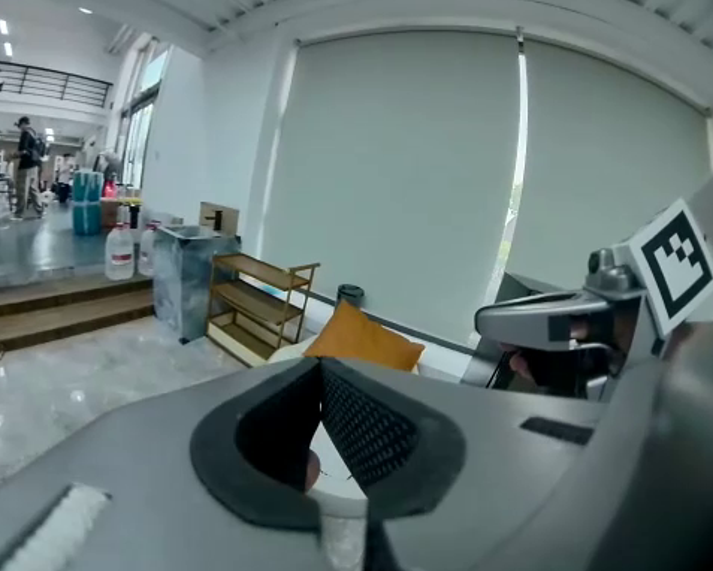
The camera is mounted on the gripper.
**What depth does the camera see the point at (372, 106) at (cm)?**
127

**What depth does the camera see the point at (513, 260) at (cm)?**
123

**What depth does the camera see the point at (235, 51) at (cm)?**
121

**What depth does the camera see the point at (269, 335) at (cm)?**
165

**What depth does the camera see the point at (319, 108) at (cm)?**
137

